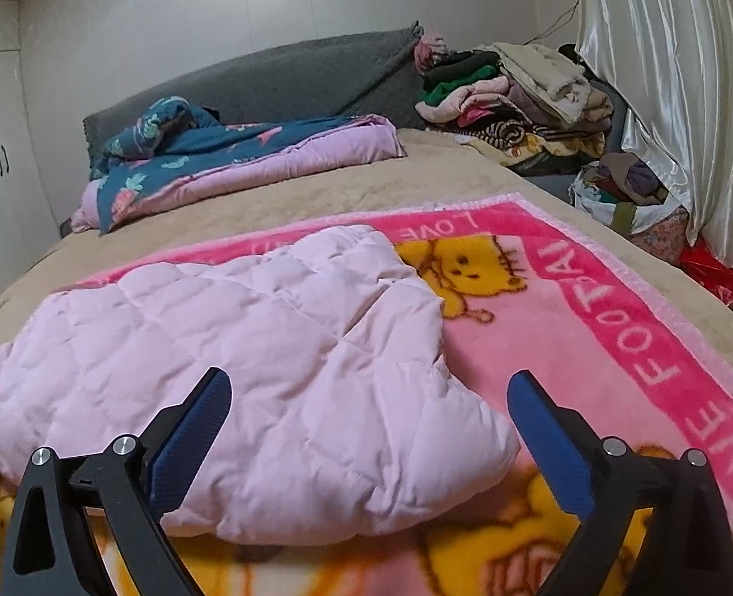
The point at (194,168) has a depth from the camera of 107.8 cm.
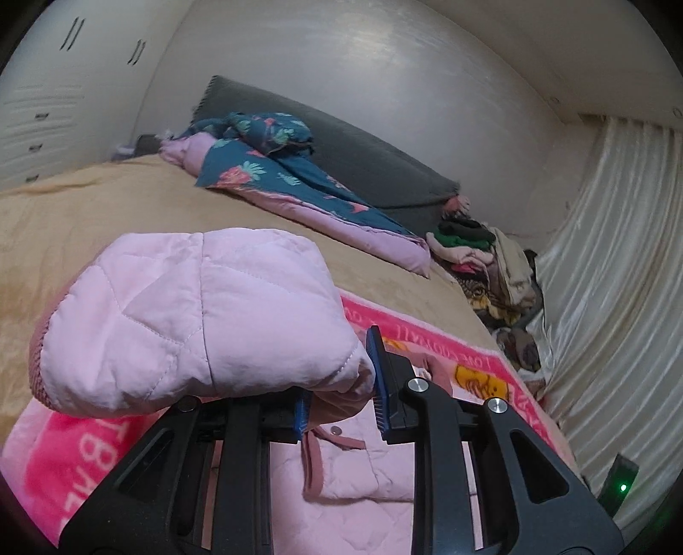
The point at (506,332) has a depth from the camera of 160.5 cm.
